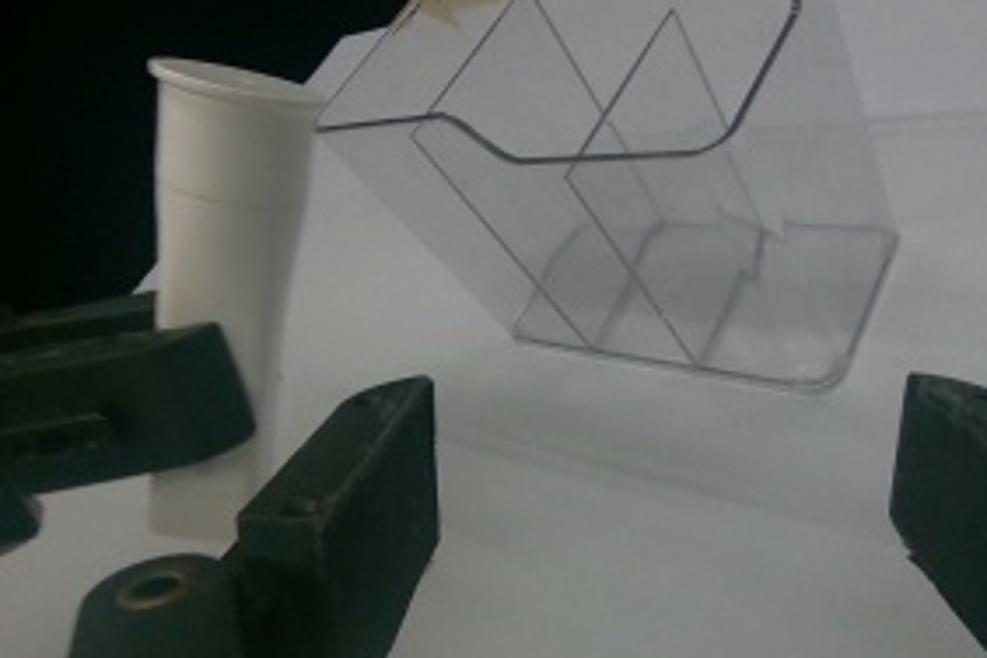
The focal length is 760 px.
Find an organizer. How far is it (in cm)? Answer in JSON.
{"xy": [593, 113], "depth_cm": 23.2}
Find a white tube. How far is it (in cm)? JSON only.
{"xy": [232, 141], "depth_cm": 11.9}
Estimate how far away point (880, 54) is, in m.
0.269
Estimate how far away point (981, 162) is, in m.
0.220
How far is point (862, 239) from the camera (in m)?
0.199
